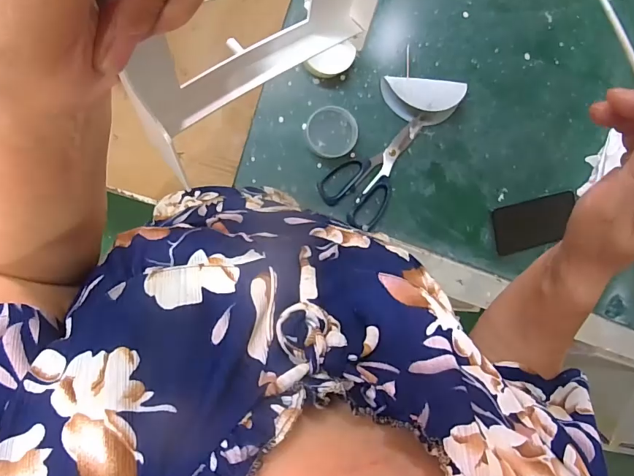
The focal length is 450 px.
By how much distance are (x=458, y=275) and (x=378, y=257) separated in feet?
1.280

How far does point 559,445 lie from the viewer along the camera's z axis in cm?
21.5

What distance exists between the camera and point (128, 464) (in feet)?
0.443

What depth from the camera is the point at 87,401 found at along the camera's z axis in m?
0.154

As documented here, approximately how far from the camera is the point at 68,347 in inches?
7.25

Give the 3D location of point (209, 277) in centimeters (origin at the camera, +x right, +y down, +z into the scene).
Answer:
(-5.3, 2.0, 21.9)

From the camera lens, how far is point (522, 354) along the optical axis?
31.6cm

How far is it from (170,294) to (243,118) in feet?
1.333

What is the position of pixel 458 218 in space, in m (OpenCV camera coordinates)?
(0.201, -0.029, 0.616)

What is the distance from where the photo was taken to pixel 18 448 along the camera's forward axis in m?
0.129

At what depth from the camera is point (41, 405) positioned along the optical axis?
0.148m

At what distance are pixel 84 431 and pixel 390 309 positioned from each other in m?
0.164

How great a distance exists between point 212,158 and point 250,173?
5.4cm

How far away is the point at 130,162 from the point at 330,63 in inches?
11.88

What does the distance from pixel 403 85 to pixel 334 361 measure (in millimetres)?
449

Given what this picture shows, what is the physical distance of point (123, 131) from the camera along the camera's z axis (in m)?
0.561

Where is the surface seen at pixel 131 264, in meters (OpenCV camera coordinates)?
(-0.095, 0.013, 0.216)

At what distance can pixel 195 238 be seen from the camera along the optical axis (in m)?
0.249
